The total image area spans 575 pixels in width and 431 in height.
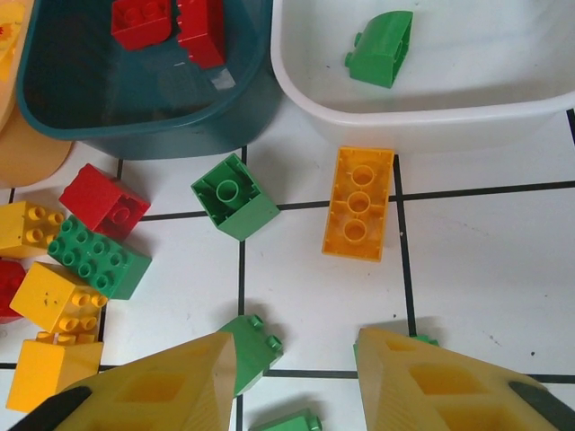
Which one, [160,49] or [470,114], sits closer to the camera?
[470,114]

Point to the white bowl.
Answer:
(449, 108)

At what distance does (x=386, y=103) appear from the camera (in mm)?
228

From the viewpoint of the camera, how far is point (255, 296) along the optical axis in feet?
0.719

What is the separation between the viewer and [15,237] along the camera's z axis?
234 millimetres

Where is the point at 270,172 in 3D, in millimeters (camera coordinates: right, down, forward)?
(-11, -31, 238)

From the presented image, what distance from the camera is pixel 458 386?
68 mm

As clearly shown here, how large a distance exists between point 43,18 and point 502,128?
0.950ft

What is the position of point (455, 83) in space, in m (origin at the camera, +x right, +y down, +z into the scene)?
(0.106, -0.085, 0.221)

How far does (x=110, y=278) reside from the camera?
0.222 m

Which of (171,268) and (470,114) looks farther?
(171,268)

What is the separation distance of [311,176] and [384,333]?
156 mm

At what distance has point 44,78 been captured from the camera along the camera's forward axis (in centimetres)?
23.1

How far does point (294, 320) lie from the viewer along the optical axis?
0.210 metres

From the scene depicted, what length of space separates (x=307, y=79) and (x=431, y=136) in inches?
3.78

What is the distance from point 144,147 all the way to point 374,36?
6.15 inches

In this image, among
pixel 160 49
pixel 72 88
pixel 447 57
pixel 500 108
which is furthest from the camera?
pixel 160 49

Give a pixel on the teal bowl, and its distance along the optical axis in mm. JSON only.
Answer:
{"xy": [135, 126], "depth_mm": 190}

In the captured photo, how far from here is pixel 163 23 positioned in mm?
264
